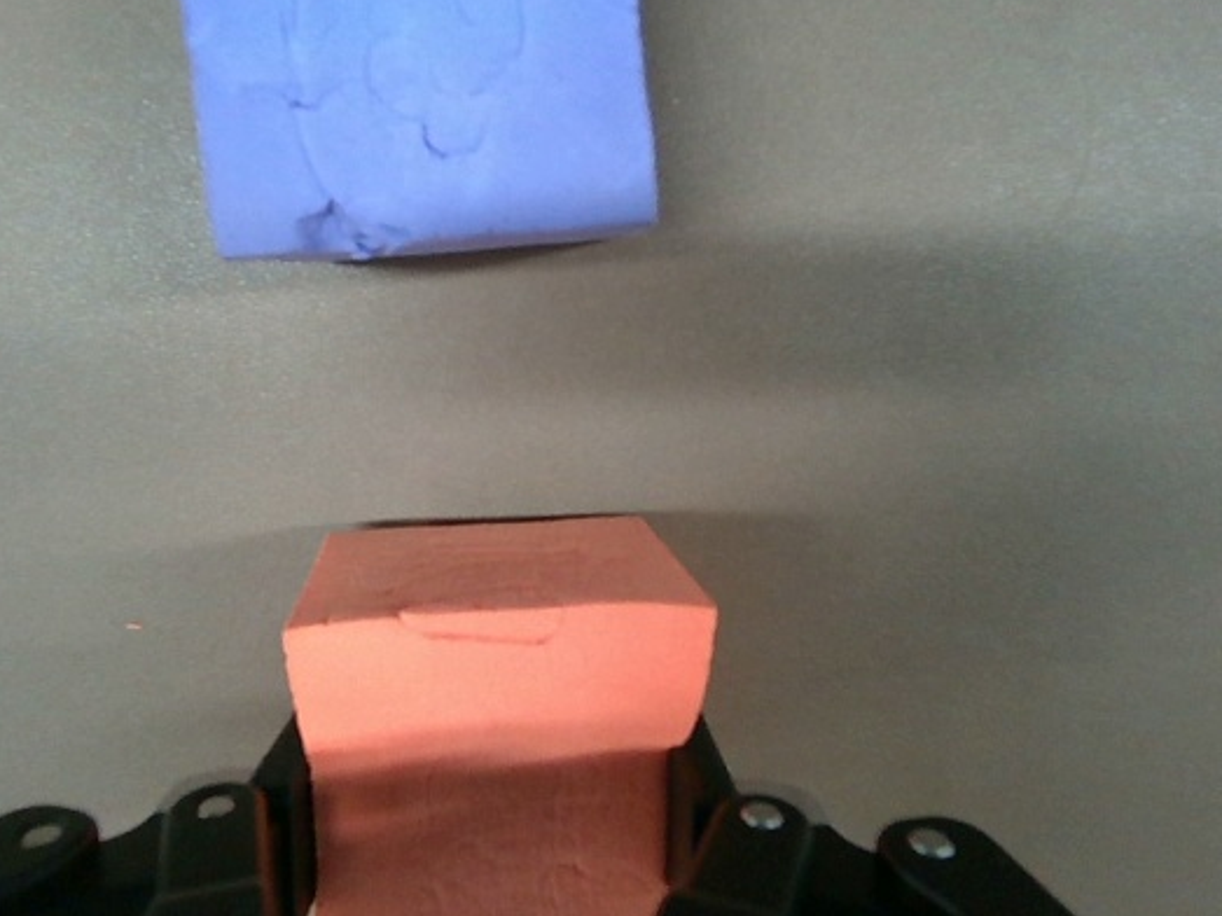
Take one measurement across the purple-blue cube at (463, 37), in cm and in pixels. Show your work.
True size ~ 5.9 cm
Edges: (190, 62), (639, 22)
Size in pixels = sqrt((639 - 190)**2 + (62 - 22)**2) = 451 px
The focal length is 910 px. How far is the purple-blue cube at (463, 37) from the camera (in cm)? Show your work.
Distance = focal length * true size / size in pixels = 910 * 5.9 / 451 = 11.9 cm
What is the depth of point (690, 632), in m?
0.13
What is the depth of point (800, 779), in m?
0.20
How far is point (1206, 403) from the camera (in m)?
0.19
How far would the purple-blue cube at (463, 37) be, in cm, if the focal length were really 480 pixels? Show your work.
Distance = focal length * true size / size in pixels = 480 * 5.9 / 451 = 6.3 cm
